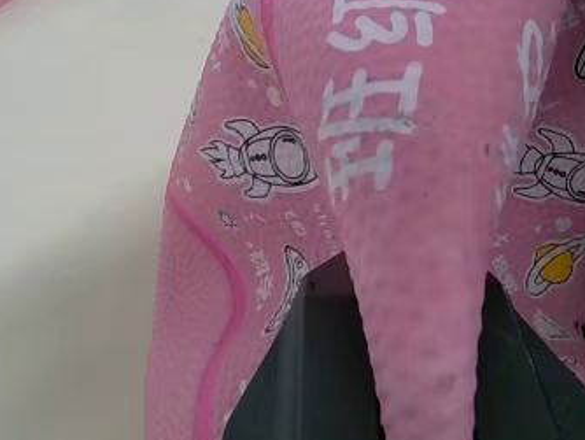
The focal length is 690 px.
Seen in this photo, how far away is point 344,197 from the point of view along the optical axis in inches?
2.60

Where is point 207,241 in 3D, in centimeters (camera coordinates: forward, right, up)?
(14.0, -1.7, -0.4)

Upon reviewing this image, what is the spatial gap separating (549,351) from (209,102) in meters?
0.075

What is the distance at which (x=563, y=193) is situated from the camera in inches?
5.39

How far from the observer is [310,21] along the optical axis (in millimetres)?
78

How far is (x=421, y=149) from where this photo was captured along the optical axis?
6.2 cm

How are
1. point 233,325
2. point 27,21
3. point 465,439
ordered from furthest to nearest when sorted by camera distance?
point 27,21 → point 233,325 → point 465,439

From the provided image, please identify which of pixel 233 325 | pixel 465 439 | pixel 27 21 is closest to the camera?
pixel 465 439

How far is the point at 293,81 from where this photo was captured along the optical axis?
79mm

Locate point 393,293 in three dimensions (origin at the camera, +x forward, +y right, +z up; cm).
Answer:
(6.1, 0.9, -0.6)

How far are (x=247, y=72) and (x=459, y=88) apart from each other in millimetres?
57

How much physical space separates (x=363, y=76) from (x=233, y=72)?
5.3cm

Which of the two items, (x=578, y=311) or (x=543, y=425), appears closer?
(x=543, y=425)

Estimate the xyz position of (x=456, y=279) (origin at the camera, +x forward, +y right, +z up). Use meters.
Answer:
(0.060, 0.014, -0.005)

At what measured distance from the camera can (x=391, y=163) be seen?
0.206ft

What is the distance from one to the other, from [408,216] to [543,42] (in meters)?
0.028

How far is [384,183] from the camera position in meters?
0.063

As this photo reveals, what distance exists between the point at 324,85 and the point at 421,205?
0.018 meters

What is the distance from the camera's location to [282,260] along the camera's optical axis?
5.12 inches

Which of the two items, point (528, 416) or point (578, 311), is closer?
point (528, 416)

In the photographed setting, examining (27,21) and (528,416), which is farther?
(27,21)

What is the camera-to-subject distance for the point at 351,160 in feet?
0.214
